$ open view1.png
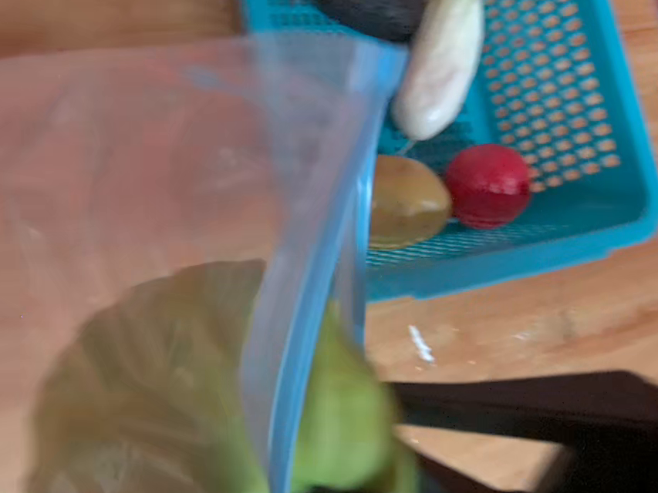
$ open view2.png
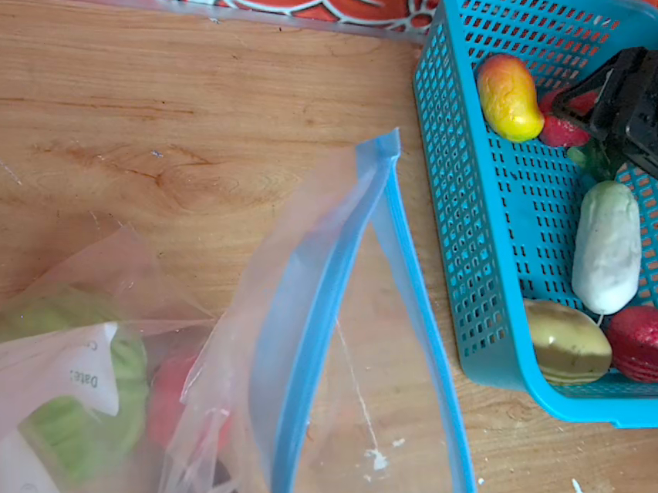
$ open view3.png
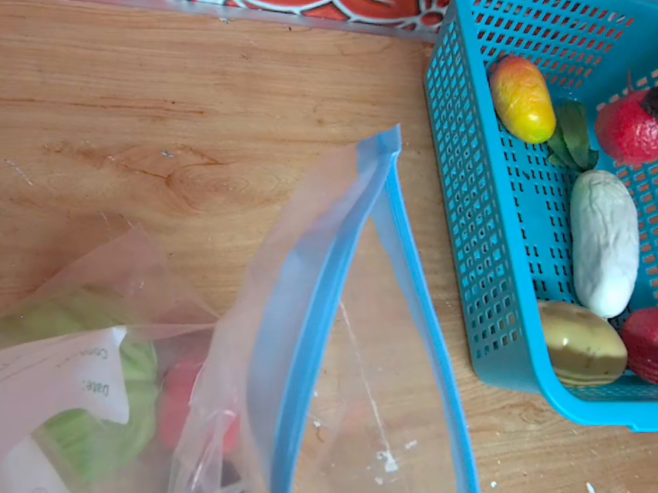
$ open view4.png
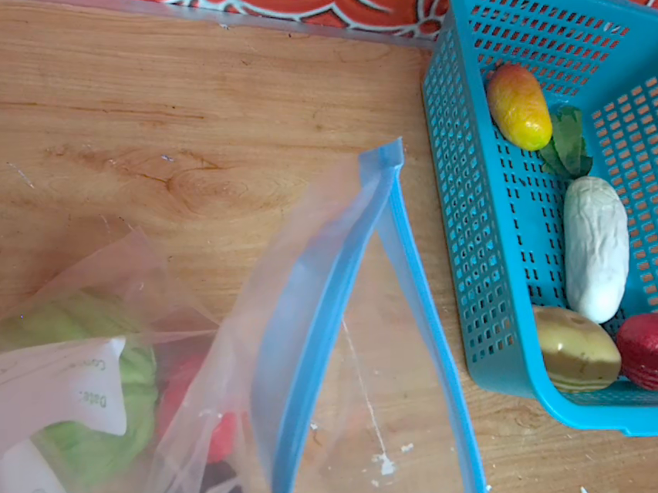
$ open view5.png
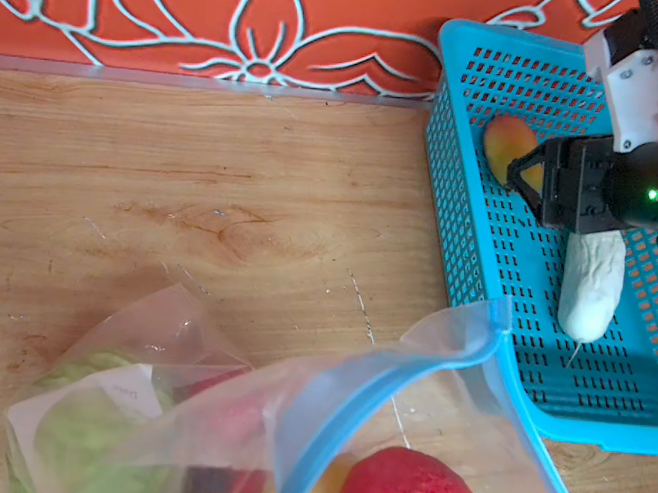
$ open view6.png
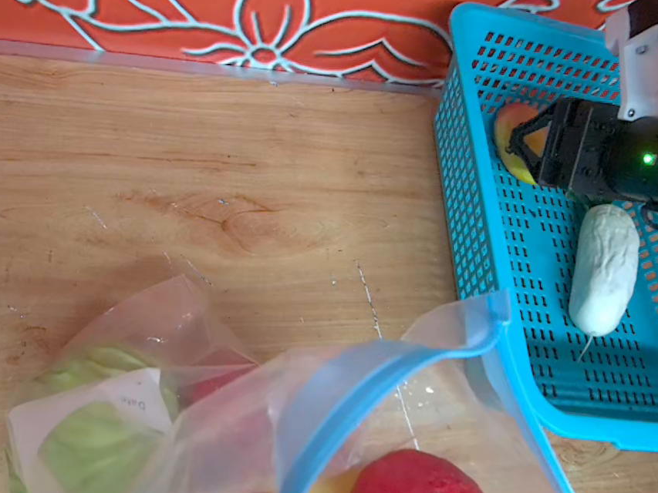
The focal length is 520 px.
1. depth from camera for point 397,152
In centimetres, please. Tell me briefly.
52.5 cm from the camera.
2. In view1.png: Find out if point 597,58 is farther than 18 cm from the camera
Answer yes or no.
Yes.
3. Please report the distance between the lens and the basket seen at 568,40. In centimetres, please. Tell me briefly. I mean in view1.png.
Depth: 39.2 cm.
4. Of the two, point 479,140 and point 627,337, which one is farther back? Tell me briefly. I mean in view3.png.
Probably point 627,337.
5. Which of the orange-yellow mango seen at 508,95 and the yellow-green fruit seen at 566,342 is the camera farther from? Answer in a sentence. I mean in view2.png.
It's the orange-yellow mango.
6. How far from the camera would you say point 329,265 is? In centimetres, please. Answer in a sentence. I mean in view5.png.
I'd say 45.9 cm.
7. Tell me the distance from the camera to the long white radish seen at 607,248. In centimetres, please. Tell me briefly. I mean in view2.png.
Around 46.6 cm.
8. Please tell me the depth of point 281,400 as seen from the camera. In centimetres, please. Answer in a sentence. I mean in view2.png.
That's 10.0 cm.
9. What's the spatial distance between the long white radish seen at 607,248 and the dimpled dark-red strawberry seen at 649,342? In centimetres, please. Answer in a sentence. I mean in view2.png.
My estimate is 7.7 cm.
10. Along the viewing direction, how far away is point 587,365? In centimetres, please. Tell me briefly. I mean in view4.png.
Roughly 39.3 cm.
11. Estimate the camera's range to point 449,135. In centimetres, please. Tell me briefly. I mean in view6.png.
49.7 cm, roughly.
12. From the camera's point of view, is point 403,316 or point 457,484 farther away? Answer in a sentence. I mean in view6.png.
Point 403,316 is more distant.
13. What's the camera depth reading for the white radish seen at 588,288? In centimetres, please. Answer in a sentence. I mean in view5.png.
It's about 48.0 cm away.
